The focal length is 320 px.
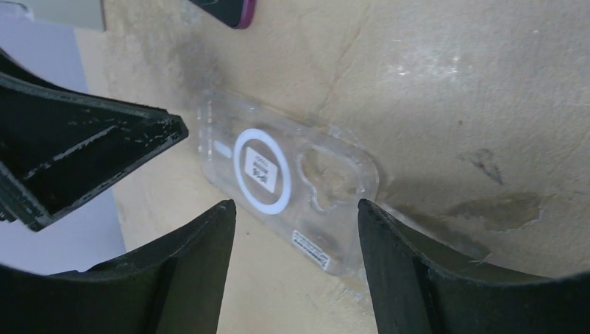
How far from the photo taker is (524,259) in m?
0.12

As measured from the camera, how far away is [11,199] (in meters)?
0.14

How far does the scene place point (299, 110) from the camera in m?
0.18

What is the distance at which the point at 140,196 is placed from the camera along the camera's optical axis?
439 millimetres

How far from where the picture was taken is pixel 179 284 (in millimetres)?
80

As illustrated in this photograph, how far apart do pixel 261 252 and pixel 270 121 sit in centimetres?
10.7

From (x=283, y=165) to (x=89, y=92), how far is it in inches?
17.68

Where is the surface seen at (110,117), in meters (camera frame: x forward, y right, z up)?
(0.163, -0.095, 0.025)

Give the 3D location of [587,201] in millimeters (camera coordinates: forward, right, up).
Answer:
(99, 93, -11)

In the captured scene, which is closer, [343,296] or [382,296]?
[382,296]

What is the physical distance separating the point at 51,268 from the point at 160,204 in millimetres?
360

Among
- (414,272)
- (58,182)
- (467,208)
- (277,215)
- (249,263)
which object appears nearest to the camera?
(414,272)

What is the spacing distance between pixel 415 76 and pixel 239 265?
8.62 inches

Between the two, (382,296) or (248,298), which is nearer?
(382,296)

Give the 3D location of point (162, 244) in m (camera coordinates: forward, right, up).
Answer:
(0.098, -0.041, -0.024)

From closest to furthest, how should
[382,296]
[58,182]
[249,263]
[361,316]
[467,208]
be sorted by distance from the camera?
[382,296] < [467,208] < [58,182] < [361,316] < [249,263]

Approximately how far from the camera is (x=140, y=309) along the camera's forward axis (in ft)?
0.20

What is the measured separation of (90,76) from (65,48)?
95 millimetres

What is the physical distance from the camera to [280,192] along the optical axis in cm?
19.8

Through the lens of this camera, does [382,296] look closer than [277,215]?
Yes

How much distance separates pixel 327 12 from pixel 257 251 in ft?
0.59

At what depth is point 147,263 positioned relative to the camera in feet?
0.27

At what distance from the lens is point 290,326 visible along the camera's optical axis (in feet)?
0.81
